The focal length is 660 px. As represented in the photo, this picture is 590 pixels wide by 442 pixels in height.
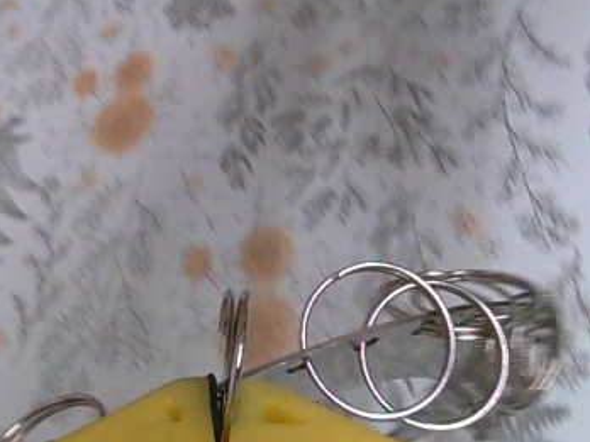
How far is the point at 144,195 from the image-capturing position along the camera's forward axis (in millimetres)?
382

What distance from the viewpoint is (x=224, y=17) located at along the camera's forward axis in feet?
1.400

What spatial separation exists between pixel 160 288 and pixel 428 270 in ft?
0.452

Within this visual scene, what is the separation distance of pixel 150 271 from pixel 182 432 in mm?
289

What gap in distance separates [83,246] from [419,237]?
0.627ft

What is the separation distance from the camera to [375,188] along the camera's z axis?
1.114 feet

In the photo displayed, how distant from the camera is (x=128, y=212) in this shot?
0.380 m

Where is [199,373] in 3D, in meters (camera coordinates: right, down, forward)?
(-0.047, 0.074, 0.324)

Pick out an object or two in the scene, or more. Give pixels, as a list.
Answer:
- keyring (392, 344)

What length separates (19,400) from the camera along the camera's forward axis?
0.347m

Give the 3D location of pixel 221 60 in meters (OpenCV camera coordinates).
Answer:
(-0.047, -0.102, 0.411)

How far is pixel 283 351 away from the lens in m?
0.317

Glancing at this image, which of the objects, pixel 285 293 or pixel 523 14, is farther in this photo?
pixel 523 14

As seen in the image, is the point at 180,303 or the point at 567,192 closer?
the point at 567,192

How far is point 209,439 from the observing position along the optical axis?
76 millimetres

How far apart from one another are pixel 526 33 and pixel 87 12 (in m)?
0.307

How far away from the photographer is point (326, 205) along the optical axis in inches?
13.52

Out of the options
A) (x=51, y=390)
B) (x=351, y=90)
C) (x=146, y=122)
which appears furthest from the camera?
(x=146, y=122)
